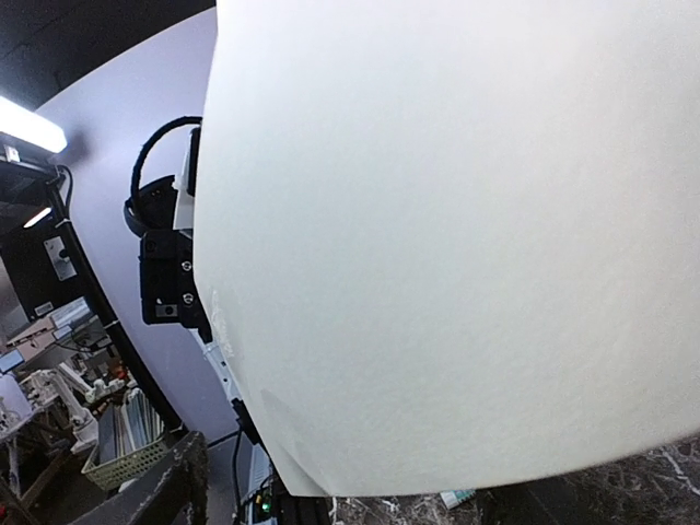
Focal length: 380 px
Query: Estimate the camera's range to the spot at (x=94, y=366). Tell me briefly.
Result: In this image, the depth of the spot at (x=94, y=366) is roughly 867 mm.
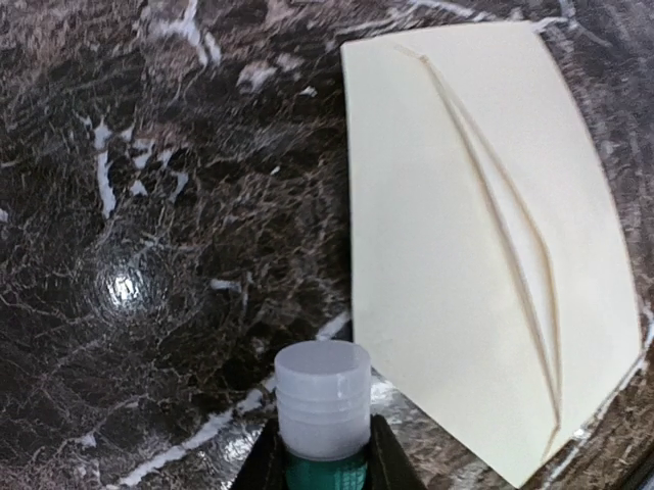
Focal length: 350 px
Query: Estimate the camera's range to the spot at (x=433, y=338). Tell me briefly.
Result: In this image, the depth of the spot at (x=433, y=338) is roughly 134 mm.
